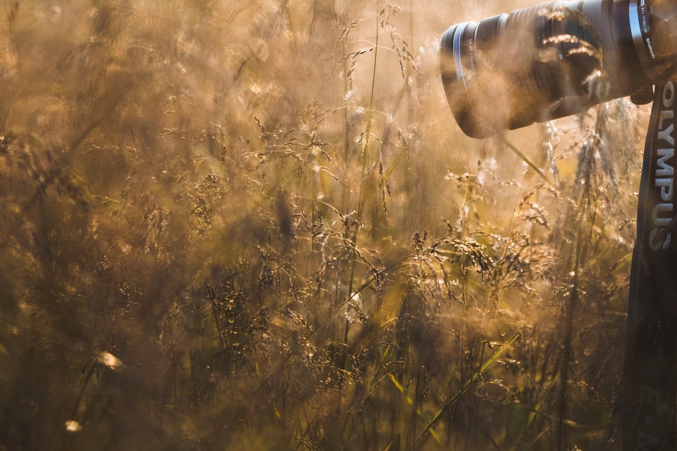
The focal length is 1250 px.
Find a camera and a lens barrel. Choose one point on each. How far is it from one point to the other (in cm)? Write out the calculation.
Camera: pixel (609, 34), depth ~ 84.9 cm
Lens barrel: pixel (548, 62), depth ~ 83.7 cm
Difference in the image plane ~ 4.7 cm
Depth difference = 84.9 - 83.7 = 1.2 cm
Distance = sqrt(difference in the image plane**2 + depth difference**2) = sqrt(4.7**2 + 1.2**2) = 4.9 cm
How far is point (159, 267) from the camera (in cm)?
83.8
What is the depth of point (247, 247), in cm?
85.5
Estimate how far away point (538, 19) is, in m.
0.858
